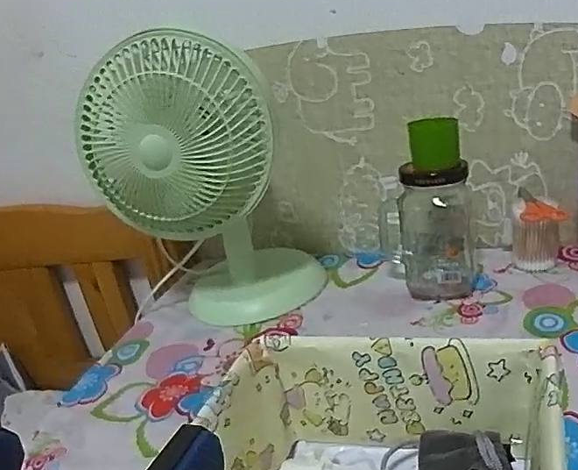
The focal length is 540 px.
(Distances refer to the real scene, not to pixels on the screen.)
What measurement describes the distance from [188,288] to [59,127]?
36.2 centimetres

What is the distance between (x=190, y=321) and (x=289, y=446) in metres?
0.295

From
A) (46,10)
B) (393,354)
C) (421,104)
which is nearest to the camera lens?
(393,354)

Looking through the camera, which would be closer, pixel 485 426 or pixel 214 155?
pixel 485 426

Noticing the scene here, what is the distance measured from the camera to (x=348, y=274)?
0.668 metres

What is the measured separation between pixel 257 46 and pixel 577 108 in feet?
1.331

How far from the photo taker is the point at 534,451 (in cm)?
25.0

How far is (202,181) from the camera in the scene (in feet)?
1.671

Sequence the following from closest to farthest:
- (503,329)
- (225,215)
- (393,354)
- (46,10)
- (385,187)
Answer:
(393,354), (503,329), (225,215), (385,187), (46,10)

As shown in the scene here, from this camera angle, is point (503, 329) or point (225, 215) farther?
point (225, 215)

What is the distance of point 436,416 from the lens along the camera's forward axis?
324 mm

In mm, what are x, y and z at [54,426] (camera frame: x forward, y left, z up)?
(482, 245, -178)

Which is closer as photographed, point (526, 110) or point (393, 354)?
point (393, 354)

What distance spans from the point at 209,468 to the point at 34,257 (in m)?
0.911

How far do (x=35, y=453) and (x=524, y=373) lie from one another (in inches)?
17.07

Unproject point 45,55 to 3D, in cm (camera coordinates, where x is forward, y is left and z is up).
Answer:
(78.3, 41.0, 28.7)

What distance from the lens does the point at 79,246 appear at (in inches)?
33.48

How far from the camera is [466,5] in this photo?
572mm

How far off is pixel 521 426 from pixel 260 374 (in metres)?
0.174

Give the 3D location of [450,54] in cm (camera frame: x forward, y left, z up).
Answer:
(60.0, -18.2, 21.8)

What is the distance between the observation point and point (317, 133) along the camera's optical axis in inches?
27.25

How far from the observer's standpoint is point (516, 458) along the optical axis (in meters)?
0.306

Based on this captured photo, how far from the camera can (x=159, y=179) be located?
0.513 m
